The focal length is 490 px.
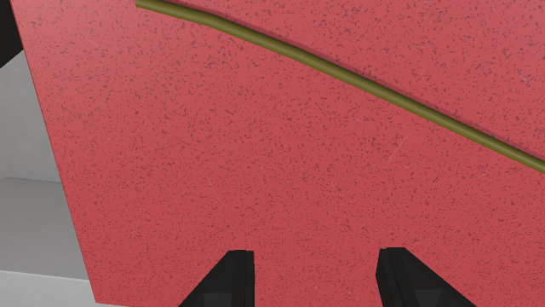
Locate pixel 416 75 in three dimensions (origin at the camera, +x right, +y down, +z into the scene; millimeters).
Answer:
(70, -38, 237)

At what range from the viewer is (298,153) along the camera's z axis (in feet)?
0.892

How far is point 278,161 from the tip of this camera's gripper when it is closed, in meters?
0.175

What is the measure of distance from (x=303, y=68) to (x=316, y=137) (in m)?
0.042

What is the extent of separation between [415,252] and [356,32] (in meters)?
0.154

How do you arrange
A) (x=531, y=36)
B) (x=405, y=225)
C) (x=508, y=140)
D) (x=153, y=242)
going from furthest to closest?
(x=153, y=242) → (x=405, y=225) → (x=508, y=140) → (x=531, y=36)

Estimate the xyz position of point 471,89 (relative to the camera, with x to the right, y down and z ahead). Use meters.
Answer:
(0.098, -0.031, 0.238)

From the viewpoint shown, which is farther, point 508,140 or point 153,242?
point 153,242

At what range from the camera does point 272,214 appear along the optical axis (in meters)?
0.302

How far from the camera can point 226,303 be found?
3.63 inches

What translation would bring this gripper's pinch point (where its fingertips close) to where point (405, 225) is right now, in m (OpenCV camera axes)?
(0.072, 0.021, 0.193)

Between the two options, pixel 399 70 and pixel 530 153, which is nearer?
pixel 399 70

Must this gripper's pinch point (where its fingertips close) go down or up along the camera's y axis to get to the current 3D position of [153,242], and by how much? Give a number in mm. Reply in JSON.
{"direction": "down", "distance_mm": 37}

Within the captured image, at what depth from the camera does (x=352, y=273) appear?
1.073 ft

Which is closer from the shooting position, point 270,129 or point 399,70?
point 399,70

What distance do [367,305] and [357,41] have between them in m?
0.201

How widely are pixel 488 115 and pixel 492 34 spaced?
4.4cm

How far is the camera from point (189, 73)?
24.9 cm

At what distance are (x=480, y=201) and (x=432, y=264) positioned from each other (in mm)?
59

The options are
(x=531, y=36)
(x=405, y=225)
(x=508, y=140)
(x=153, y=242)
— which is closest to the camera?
(x=531, y=36)

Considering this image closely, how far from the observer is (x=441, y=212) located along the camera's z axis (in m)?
0.287

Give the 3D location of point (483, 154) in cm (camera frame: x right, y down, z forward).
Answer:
(11.3, 0.1, 26.0)

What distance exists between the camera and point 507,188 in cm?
27.2

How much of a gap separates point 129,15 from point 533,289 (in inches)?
11.74

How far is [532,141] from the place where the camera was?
0.827ft

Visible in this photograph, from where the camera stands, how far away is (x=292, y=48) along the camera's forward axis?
23.0cm
